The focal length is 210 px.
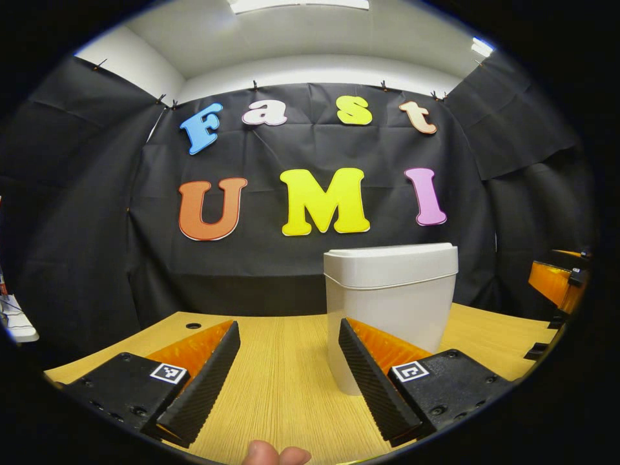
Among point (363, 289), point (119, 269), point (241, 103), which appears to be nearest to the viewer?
point (363, 289)

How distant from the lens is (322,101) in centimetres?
86.1

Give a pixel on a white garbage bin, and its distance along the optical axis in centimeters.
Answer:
(389, 303), 22.2 centimeters

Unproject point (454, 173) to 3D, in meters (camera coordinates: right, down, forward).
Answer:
(0.695, -0.319, 0.768)

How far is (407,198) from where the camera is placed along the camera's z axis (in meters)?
0.806

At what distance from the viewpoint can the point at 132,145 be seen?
0.599 metres

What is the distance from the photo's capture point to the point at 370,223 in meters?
0.796

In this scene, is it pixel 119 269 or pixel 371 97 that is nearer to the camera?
pixel 119 269

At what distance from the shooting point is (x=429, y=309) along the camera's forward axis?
23.0 centimetres

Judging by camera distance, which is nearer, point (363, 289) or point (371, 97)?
point (363, 289)

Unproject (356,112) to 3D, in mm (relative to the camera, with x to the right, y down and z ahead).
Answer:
(251, -686, 862)

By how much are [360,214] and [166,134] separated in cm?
101.7

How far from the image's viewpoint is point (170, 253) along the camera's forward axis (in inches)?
26.52

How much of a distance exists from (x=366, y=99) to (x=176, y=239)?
122.6cm

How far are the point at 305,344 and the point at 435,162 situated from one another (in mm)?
991

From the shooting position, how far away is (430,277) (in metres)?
0.229

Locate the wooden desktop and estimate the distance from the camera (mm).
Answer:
(282, 381), 289 mm

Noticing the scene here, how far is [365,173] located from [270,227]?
0.469 metres

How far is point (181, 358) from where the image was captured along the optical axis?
74 millimetres
